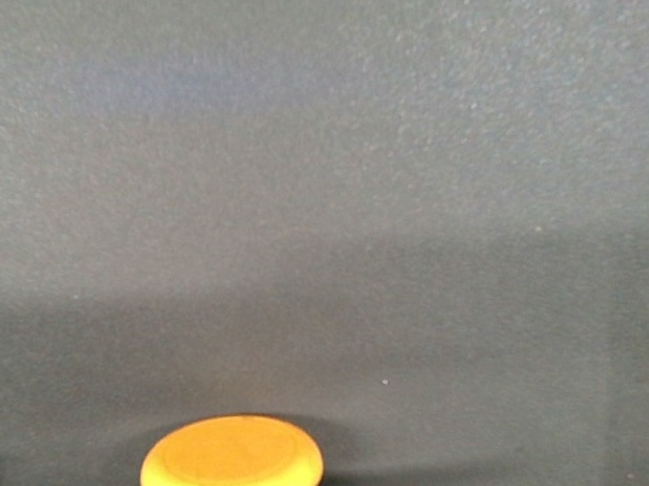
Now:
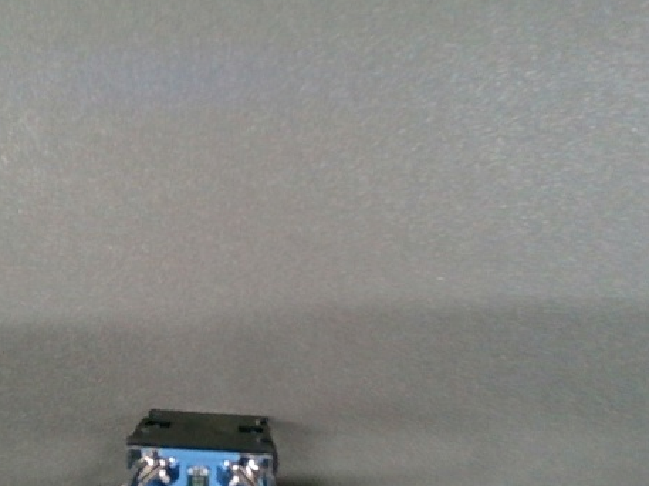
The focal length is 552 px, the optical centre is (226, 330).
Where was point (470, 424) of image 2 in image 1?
[133, 441]
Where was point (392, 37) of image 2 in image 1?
out of view
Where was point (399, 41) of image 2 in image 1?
out of view
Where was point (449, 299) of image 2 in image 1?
[87, 315]
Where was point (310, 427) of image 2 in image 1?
out of view
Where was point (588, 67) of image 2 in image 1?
[189, 55]
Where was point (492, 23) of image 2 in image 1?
[78, 17]
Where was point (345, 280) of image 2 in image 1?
out of view
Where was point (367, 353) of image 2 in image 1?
[15, 376]
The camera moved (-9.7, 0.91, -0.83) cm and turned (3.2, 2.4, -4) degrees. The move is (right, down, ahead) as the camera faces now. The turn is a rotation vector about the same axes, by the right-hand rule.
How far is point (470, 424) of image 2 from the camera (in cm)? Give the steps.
Match in image 1: (133, 441)
Lens distortion: small
Without the rotation = (133, 441) rotated by (-3.2, -2.4, 4) degrees = (99, 467)
Parallax in x = 99 − 470 = -371 px
Pixels from centre = 99 − 226 = -127 px
Depth = (focal length × move right − pixels from centre × move ahead) / parallax = (552 × (-9.7) − (-127) × (-0.83)) / (-371) = (-5354.4 − 105.41) / (-371) = -5459.81 / (-371) = 14.7 cm
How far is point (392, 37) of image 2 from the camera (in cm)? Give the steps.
Match in image 1: out of view, so can't triangulate
Depth ≈ 13.2 cm
